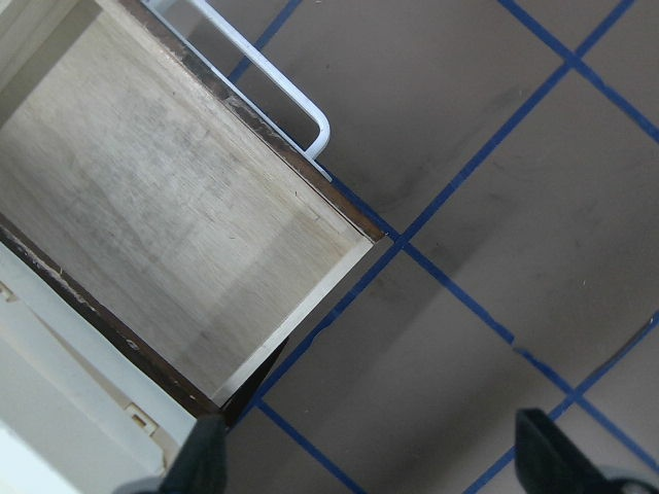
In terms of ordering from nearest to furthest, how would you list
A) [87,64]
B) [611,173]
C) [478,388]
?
[87,64] → [611,173] → [478,388]

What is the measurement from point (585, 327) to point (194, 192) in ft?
1.322

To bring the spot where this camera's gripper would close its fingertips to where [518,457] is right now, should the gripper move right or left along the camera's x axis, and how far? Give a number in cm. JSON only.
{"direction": "right", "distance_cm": 4.4}

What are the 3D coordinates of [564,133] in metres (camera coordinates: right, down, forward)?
(0.225, -0.109, 0.467)

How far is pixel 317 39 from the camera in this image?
485mm

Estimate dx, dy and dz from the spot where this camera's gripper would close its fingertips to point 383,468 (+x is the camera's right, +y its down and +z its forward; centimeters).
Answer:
(4.2, 18.8, 36.5)

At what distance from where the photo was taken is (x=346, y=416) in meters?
0.523

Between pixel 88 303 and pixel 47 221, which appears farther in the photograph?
pixel 47 221

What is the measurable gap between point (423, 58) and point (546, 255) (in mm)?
234

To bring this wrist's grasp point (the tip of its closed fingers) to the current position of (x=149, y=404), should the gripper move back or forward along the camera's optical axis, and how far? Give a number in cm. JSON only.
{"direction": "forward", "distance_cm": 14.3}

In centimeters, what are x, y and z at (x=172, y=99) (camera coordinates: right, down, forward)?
(-13.4, -11.9, 38.9)

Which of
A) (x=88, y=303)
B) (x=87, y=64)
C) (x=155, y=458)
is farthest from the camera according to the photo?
(x=87, y=64)

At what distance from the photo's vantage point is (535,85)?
1.528 ft

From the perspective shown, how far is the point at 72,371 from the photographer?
0.280 meters

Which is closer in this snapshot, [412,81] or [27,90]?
[27,90]

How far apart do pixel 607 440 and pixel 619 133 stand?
315 millimetres

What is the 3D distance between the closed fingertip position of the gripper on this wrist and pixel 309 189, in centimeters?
20.1

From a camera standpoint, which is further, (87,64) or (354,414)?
(354,414)

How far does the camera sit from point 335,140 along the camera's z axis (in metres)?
0.494

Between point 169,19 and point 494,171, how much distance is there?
374mm

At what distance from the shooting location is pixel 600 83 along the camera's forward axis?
459mm

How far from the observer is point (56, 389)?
26.3cm

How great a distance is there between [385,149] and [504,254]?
0.162m

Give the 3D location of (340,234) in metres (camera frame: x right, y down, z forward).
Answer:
(0.004, -0.008, 0.388)

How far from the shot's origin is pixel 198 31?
1.636 feet

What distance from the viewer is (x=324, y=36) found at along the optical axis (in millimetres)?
484

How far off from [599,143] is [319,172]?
305 mm
